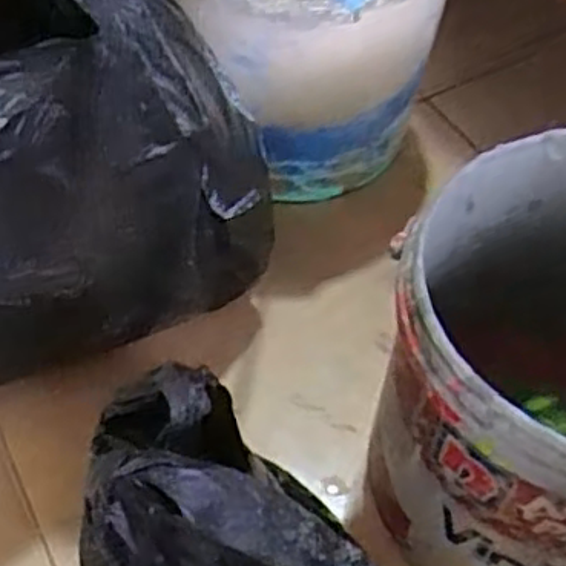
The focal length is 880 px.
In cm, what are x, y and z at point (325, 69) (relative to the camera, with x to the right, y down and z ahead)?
(2.6, -12.8, 52.5)

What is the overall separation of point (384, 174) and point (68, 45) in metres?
0.374

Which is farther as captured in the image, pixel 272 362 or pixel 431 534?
pixel 272 362

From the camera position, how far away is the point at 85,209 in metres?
0.403

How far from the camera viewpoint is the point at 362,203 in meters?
0.671

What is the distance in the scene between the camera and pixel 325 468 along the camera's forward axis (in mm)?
520

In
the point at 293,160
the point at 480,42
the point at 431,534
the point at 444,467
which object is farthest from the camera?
the point at 480,42

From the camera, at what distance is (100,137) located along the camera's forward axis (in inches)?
14.71

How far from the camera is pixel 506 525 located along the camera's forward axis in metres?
0.383

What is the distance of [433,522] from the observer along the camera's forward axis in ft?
1.395

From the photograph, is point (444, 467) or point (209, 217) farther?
point (209, 217)

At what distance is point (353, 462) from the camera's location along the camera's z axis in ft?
1.702

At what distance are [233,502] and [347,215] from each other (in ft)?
1.216

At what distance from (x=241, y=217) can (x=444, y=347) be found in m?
0.178

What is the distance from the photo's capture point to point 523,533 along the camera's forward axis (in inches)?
14.99

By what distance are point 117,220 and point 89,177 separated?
3.6 centimetres

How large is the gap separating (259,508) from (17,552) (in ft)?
0.668

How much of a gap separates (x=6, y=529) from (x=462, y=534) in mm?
246

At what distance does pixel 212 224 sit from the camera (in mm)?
482

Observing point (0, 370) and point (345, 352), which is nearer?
point (0, 370)

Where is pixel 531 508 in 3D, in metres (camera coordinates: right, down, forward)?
(0.099, 0.090, 0.365)

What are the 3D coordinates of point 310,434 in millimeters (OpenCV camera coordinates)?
(16, 91, 533)

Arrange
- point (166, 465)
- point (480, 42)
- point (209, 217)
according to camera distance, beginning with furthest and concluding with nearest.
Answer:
1. point (480, 42)
2. point (209, 217)
3. point (166, 465)
